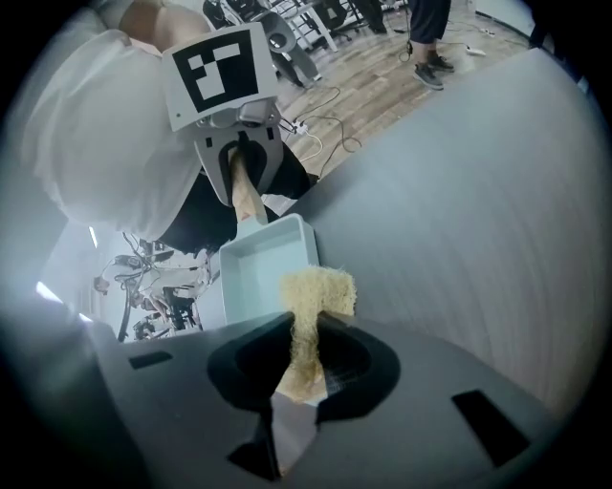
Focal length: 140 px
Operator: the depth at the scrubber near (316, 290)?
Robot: 11.0 cm.
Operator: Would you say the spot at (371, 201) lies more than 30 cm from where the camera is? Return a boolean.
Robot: False
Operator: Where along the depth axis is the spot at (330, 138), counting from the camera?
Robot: 102.1 cm.
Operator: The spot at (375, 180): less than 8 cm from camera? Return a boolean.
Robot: False
